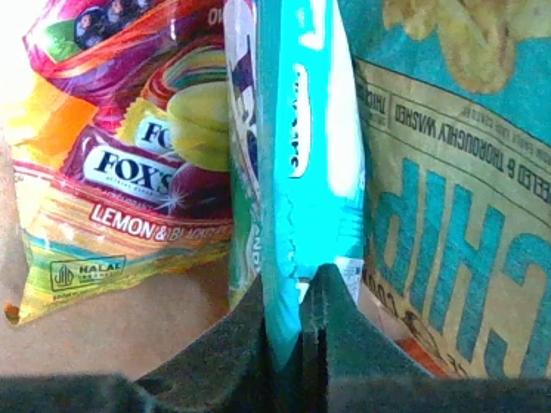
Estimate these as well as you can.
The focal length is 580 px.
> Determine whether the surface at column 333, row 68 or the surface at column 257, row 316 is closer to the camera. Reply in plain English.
Closer: the surface at column 257, row 316
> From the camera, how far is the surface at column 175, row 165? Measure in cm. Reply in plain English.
19.1 centimetres from the camera.
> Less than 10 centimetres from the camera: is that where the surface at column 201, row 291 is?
Nope
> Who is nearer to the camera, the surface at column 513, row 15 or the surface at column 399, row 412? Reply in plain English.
I'd say the surface at column 399, row 412.
